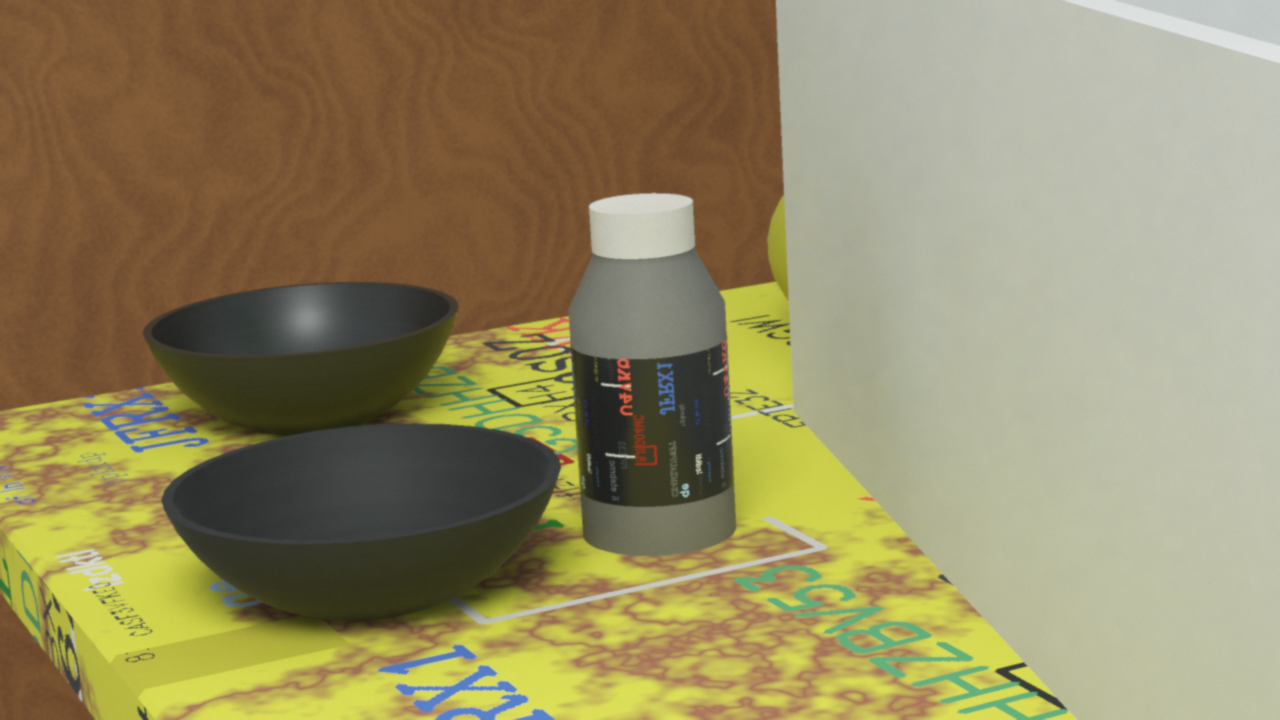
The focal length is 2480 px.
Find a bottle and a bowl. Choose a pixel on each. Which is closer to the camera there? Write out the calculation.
Bottle: pixel (651, 384), depth ≈ 70.8 cm
Bowl: pixel (303, 327), depth ≈ 93.2 cm
Compare the depths: 70.8 < 93.2
Answer: bottle
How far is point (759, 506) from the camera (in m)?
0.761
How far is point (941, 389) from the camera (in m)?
0.676
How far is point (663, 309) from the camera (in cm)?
70.6
